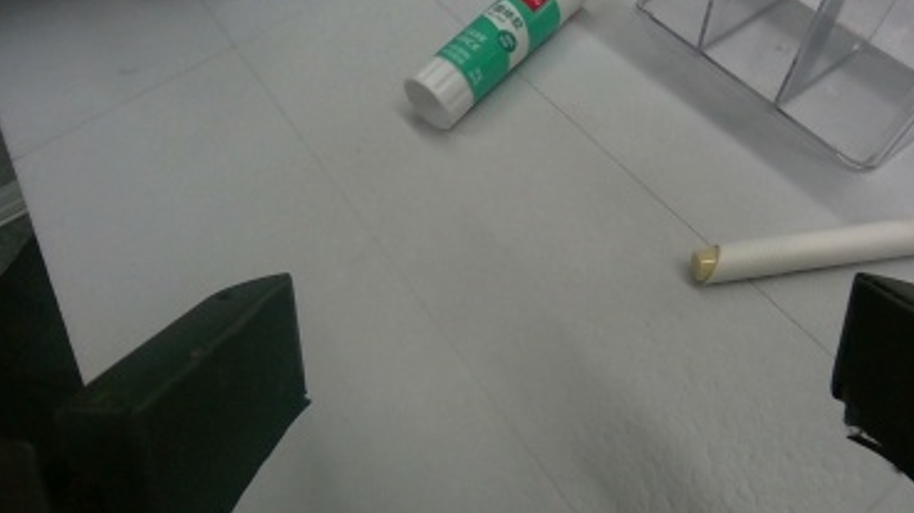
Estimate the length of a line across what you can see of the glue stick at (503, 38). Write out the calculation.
True size ≈ 2.3 cm
Endpoints: (482, 14), (522, 59)
Size in pixels = √((522 - 482)² + (59 - 14)²) = 60 px
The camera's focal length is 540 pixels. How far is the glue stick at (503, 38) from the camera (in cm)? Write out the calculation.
Distance from the camera = focal length × true size / size in pixels = 540 × 2.3 / 60 = 20.7 cm
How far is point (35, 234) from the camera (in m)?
0.214
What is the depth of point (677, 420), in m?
0.162
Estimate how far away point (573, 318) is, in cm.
18.0
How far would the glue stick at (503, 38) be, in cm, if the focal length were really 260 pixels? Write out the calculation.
Distance from the camera = focal length × true size / size in pixels = 260 × 2.3 / 60 = 10.0 cm
